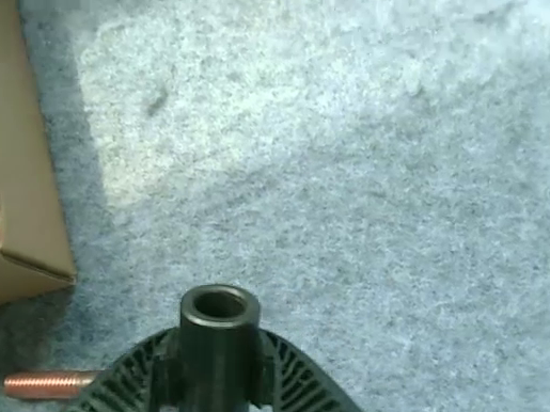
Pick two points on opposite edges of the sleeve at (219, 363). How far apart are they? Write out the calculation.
Real size ≈ 1.9 cm
Edge pixels: (181, 363), (259, 364)
Apparent size = √((259 − 181)² + (364 − 363)²) = 78 px
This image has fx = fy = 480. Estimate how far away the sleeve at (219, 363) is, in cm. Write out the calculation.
Distance from the camera = focal length × real size ÷ apparent size = 480 × 1.9 ÷ 78 = 11.7 cm
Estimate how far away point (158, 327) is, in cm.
17.5
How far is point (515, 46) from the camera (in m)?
0.184
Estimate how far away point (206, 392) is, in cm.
11.3
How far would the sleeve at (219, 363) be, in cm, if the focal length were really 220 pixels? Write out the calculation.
Distance from the camera = focal length × real size ÷ apparent size = 220 × 1.9 ÷ 78 = 5.4 cm
